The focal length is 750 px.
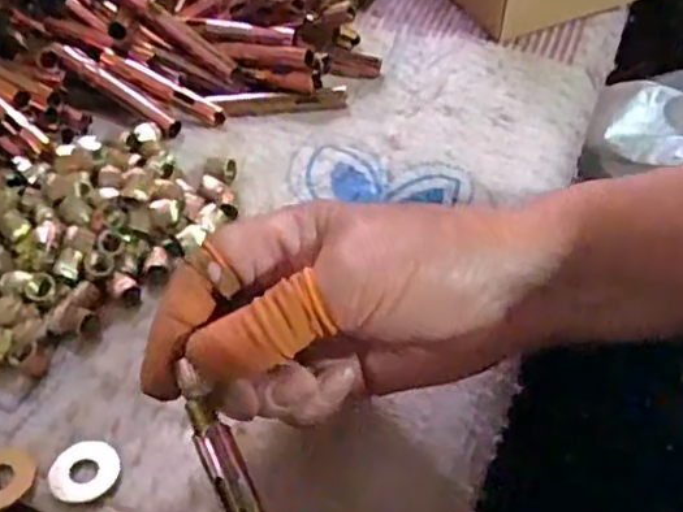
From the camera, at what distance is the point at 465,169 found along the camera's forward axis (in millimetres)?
381

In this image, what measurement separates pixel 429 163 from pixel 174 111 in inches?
5.62

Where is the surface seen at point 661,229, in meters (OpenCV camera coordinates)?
(0.106, -0.009, 0.250)

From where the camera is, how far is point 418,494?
28.4cm

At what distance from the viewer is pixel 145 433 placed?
0.28 m

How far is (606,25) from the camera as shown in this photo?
1.563 ft

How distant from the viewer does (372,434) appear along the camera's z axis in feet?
0.94

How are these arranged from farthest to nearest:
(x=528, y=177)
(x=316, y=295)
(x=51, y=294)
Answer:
(x=528, y=177) > (x=51, y=294) > (x=316, y=295)

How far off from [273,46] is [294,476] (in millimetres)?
250

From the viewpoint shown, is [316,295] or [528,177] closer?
[316,295]

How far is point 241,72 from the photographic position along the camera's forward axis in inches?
16.87

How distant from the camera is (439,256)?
23.2 cm

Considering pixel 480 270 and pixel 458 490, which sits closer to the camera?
pixel 480 270

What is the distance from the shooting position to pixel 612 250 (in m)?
0.24

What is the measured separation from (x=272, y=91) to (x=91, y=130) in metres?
0.10

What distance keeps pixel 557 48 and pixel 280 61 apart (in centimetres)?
16.8

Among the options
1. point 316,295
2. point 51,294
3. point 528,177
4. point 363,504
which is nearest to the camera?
point 316,295

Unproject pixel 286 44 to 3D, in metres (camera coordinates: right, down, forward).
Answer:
(-0.031, -0.120, 0.428)

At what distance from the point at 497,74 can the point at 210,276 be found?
0.25 m

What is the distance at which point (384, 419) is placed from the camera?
0.950 ft

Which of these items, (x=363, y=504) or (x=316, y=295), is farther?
(x=363, y=504)

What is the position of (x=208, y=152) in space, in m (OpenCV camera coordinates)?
(-0.069, -0.054, 0.389)

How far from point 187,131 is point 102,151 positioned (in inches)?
1.92
